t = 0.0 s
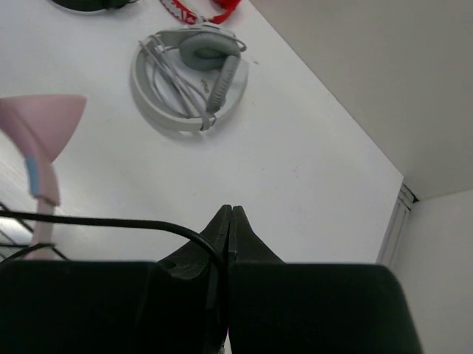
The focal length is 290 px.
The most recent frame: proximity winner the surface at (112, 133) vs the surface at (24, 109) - The surface at (24, 109)
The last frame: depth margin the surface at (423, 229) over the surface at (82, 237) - 36.7 cm
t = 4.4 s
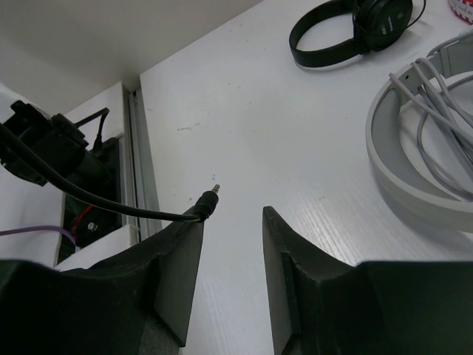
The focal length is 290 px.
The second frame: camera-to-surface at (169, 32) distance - 59.1 cm
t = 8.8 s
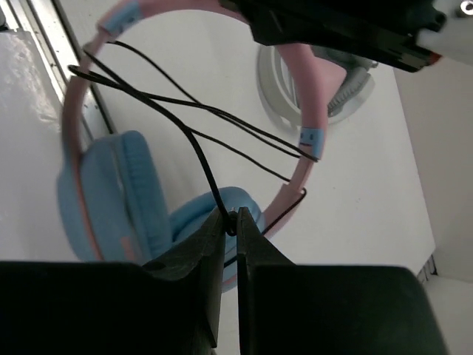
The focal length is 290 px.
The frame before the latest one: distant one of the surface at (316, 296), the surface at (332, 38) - The surface at (332, 38)
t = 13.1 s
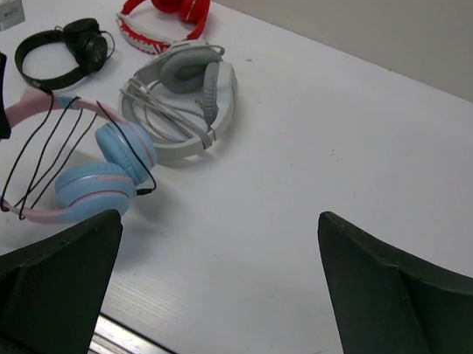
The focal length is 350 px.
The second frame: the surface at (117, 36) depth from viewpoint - 56.5 cm
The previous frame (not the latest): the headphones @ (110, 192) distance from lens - 16.3 cm
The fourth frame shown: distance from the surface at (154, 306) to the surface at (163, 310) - 1.3 cm
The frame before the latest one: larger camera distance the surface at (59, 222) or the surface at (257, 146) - The surface at (257, 146)
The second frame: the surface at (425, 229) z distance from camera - 24.4 cm
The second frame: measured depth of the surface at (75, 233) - 40.8 cm
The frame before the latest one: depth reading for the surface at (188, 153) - 39.4 cm
